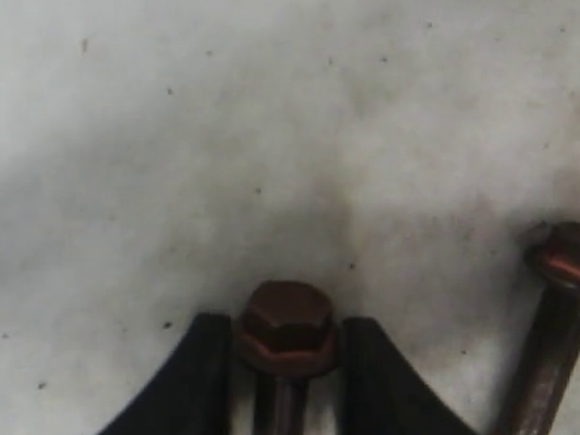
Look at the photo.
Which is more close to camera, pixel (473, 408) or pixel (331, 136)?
Pixel (331, 136)

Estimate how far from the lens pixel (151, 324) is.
0.117 m

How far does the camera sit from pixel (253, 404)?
0.126 m

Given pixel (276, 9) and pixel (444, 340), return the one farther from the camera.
Pixel (444, 340)

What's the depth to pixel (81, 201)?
0.106 m

